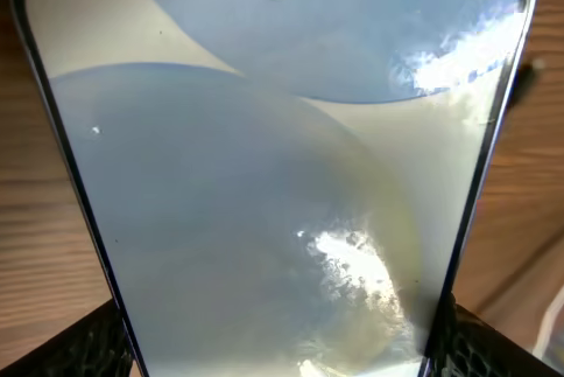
Gripper-to-phone @ x=275, y=104 alignment offset, please. Use inches. Return JSON. Count right and down as positive.
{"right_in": -0.1, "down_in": -2.2}

